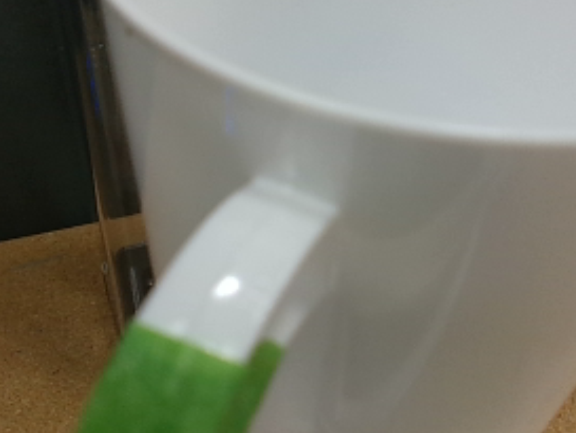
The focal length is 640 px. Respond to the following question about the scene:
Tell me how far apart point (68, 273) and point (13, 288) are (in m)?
0.042

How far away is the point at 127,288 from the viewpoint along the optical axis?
40.5 cm

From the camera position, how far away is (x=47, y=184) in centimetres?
57.4

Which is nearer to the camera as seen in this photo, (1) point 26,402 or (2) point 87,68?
(2) point 87,68

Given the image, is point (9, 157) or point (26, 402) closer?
point (26, 402)

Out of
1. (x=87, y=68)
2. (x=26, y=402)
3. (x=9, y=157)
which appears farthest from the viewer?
(x=9, y=157)

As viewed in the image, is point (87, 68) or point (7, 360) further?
point (7, 360)

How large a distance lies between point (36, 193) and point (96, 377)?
0.675 feet

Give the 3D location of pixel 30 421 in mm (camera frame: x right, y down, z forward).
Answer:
(-160, 127, 410)

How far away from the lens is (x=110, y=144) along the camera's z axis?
34.4 cm

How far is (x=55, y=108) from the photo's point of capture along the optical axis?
54.5cm

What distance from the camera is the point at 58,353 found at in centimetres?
45.9

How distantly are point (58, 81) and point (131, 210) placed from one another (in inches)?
8.72

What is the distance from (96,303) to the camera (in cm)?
50.5

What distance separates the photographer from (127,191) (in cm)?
36.0

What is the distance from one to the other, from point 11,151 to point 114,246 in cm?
21.6

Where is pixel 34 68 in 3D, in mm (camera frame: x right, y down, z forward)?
(-202, -118, 522)

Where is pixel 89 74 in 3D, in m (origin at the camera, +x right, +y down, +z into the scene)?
(-0.098, -0.070, 0.323)

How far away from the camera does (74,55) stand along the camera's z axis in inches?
12.64

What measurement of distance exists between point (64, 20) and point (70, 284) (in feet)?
0.877

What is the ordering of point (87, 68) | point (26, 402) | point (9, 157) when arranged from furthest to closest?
point (9, 157) > point (26, 402) > point (87, 68)

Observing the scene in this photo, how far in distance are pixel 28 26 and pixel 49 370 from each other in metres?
0.261

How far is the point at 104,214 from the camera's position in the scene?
14.84 inches
